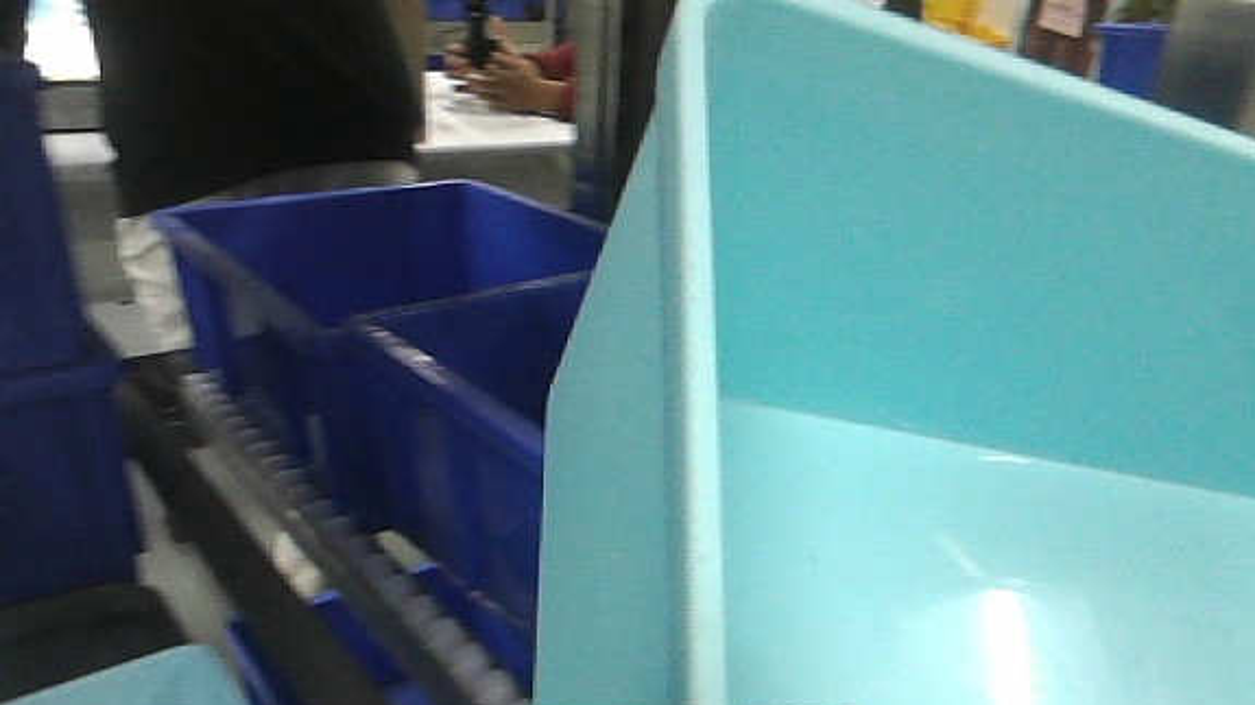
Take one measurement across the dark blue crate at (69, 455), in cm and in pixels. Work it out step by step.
Real size ≈ 15.1 cm
Edge pixels: (69, 365), (69, 590)
Size in the image = 590 - 365 = 225 px
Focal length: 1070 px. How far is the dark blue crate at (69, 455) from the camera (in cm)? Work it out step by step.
Depth = focal length * real size / size in the image = 1070 * 15.1 / 225 = 71.8 cm
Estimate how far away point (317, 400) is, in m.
0.830
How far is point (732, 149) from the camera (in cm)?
21.6
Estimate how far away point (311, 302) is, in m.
1.080
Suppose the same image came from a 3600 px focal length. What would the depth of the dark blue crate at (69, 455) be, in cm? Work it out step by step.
Depth = focal length * real size / size in the image = 3600 * 15.1 / 225 = 241.6 cm
